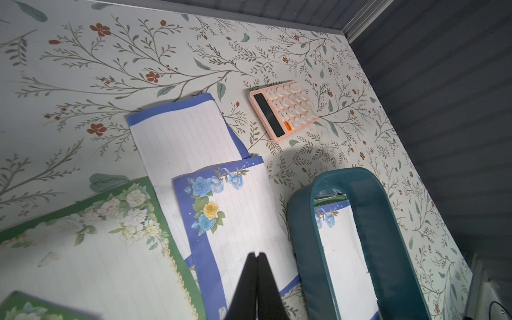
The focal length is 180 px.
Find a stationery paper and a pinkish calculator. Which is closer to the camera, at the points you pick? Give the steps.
Stationery paper: pixel (228, 204), depth ≈ 22.1 cm
Pinkish calculator: pixel (281, 103), depth ≈ 30.6 cm
Compare the depths: 22.1 < 30.6
Answer: stationery paper
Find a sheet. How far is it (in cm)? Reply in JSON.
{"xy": [351, 279], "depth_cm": 27.7}
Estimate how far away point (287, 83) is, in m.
0.336
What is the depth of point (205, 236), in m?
0.200
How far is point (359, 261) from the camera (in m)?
0.294
